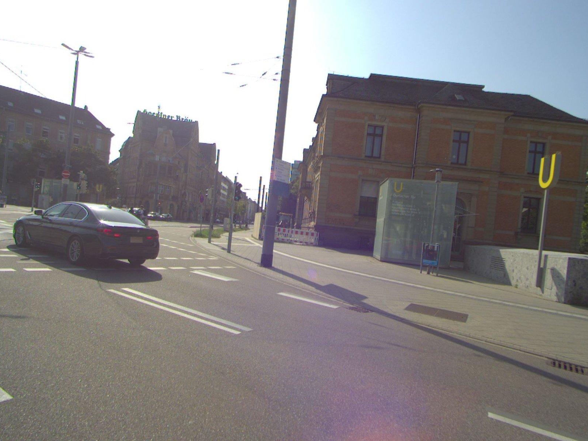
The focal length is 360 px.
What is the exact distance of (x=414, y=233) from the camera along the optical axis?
18.8m

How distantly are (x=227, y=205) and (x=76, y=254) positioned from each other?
39.8 m

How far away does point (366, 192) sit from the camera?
2801cm

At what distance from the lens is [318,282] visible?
35.2ft

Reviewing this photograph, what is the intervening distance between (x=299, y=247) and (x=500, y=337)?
18.3 meters

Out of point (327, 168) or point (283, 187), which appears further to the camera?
point (327, 168)

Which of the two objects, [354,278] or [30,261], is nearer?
[30,261]

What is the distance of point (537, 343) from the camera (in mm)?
6755

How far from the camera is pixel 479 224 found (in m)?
27.3

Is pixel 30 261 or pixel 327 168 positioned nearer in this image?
pixel 30 261

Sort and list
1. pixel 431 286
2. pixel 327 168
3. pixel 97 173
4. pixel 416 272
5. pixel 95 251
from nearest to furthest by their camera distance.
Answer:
pixel 95 251
pixel 431 286
pixel 416 272
pixel 327 168
pixel 97 173

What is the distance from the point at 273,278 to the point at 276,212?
2.96 meters

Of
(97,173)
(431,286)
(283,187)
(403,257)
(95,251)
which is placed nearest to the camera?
(95,251)

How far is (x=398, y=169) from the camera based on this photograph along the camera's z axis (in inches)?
1097

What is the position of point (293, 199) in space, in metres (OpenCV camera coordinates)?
(-0.10, -3.88, 70.51)

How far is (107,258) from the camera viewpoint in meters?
7.56

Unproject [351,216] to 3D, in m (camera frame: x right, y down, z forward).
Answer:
(4.33, -0.27, 27.68)

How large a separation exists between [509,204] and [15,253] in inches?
1197

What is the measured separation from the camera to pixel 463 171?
2731 cm

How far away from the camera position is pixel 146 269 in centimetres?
940

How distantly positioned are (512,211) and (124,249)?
28.7 metres

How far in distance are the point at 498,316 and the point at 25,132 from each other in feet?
253

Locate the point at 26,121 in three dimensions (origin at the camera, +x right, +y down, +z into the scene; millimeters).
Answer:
(-47389, -16913, 62424)
